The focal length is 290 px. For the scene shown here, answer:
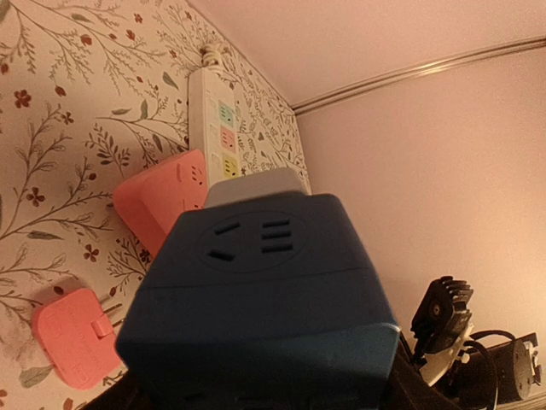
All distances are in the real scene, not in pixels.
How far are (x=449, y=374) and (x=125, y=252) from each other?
0.316m

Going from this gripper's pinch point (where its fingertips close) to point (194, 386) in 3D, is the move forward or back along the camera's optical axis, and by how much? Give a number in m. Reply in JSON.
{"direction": "back", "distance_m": 0.040}

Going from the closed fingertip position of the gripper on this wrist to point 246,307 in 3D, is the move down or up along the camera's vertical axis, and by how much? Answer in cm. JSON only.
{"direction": "up", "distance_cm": 3.1}

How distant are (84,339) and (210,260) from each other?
163 millimetres

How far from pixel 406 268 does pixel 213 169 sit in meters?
0.614

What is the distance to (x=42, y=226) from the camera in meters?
0.163

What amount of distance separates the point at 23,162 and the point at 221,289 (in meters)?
0.199

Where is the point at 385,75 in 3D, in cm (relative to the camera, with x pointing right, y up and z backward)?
(35.1, 38.3, -78.7)

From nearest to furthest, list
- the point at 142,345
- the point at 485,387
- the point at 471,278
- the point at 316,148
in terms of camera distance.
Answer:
the point at 142,345 → the point at 485,387 → the point at 471,278 → the point at 316,148

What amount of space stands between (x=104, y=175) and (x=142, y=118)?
0.089m

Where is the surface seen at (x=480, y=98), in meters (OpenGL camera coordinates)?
(0.626, 0.304, -0.673)

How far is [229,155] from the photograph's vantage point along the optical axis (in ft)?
1.235

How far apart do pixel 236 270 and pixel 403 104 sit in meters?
0.878

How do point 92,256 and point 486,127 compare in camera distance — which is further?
point 486,127

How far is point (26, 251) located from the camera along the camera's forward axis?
0.148 metres

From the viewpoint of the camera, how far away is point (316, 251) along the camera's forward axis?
0.069 meters

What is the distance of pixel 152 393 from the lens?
5.7 centimetres

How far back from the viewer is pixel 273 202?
9.4 cm

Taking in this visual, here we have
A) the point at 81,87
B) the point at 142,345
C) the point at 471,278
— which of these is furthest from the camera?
the point at 471,278

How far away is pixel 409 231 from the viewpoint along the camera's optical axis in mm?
727

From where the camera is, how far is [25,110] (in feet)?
0.529

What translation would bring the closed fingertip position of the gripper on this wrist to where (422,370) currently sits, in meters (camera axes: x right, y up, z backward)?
(0.122, -0.084, -0.091)

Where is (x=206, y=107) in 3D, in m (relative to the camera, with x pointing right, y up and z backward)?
(-0.081, 0.120, -0.354)

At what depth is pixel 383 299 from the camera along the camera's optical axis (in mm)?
53

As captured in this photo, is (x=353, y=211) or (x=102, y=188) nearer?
(x=102, y=188)

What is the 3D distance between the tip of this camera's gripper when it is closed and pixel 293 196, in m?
0.055

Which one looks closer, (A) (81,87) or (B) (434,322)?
(B) (434,322)
